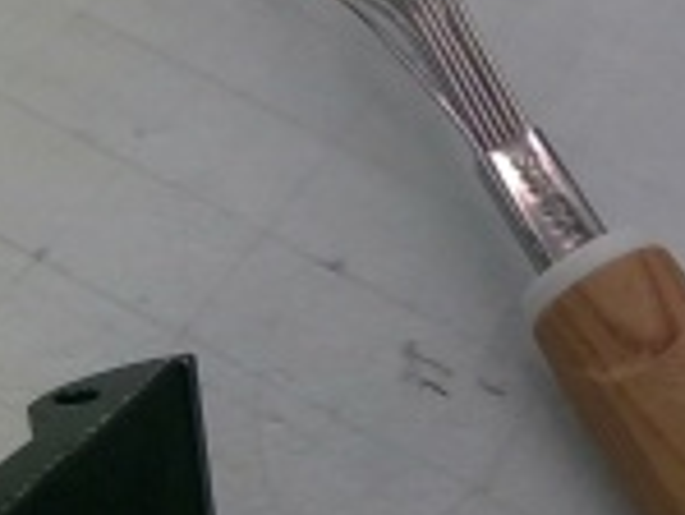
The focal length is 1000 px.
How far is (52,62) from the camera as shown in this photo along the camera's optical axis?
0.175 m

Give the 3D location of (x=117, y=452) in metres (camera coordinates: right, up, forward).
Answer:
(-0.017, -0.015, 0.081)

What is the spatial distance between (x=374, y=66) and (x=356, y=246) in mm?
37

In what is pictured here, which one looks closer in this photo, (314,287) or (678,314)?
(678,314)

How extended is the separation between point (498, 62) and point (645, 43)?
0.028 m

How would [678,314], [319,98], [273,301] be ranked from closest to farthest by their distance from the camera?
[678,314] < [273,301] < [319,98]

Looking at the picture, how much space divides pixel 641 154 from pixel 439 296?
4.5 centimetres

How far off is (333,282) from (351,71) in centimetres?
4.2

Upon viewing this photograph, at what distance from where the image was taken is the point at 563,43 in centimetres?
17.8

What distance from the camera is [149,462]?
0.277 ft

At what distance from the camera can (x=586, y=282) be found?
0.423 feet

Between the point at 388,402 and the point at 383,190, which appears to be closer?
the point at 388,402

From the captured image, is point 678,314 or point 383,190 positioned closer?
point 678,314

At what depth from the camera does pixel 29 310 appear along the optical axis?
14.9cm

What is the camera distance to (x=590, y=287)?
0.128 metres

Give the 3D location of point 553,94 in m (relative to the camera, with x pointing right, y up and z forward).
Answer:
(0.036, 0.028, 0.171)

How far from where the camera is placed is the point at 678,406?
4.65 inches

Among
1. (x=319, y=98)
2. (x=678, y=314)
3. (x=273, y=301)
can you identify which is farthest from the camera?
(x=319, y=98)

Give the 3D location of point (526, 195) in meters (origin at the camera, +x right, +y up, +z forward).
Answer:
(0.028, 0.010, 0.151)

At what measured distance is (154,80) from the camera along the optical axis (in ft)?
0.567

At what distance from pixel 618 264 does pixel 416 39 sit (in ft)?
0.218

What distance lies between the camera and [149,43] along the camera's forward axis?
0.177m

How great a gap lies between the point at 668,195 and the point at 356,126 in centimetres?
5.2
